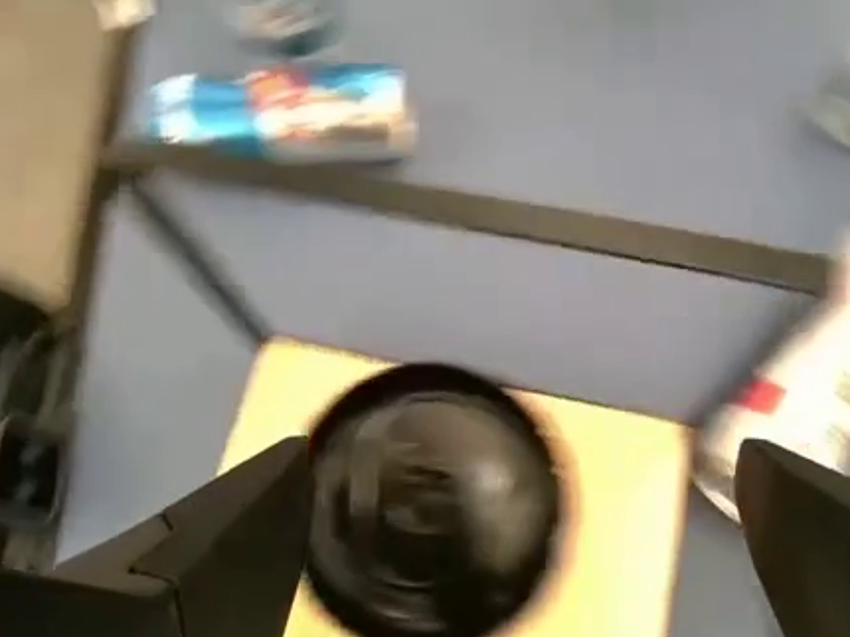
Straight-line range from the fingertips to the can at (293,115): 0.30 m.
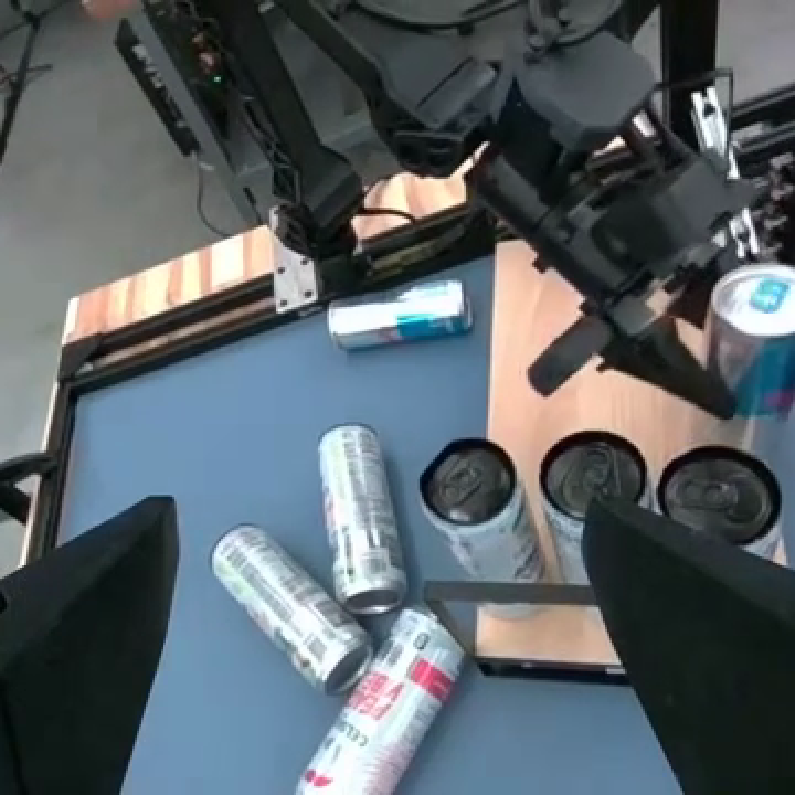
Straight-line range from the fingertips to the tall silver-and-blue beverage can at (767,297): 0.39 m.
